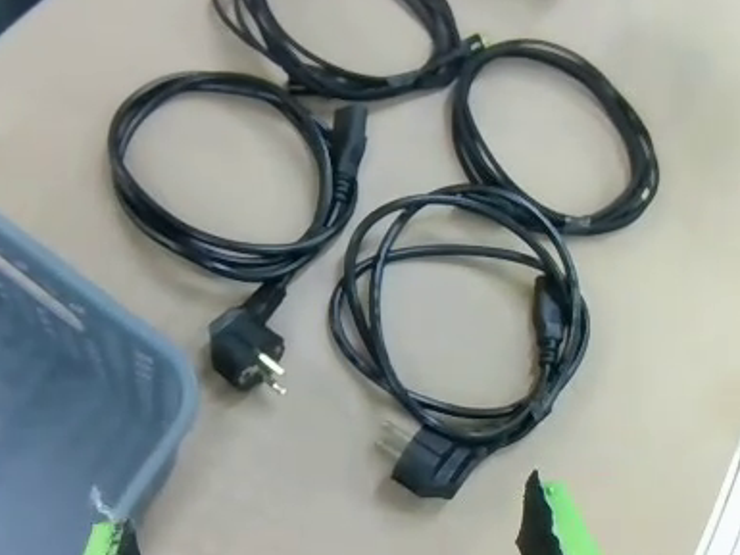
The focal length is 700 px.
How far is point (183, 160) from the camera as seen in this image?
428 mm

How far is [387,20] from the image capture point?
0.513 meters

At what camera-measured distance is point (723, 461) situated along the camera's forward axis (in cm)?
43.2

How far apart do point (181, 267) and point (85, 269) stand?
0.058 m

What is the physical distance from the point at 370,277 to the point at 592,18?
346 millimetres

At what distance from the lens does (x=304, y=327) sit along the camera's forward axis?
1.319 ft

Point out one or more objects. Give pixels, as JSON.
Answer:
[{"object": "cables", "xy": [431, 467]}]

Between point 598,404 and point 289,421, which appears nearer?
point 289,421

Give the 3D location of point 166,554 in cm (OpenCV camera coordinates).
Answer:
(-10.7, 14.4, 33.5)

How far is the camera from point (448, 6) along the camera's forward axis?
20.32 inches

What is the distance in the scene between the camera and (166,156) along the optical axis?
1.400 feet

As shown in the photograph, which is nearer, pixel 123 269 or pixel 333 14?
pixel 123 269

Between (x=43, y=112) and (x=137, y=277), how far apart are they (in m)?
0.141

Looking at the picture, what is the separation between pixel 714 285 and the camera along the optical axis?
0.488 metres

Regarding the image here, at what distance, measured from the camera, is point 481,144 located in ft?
1.526

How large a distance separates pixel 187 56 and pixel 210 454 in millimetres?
273

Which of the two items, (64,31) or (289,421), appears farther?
(64,31)

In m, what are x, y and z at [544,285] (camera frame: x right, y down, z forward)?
(0.111, 0.004, 0.434)
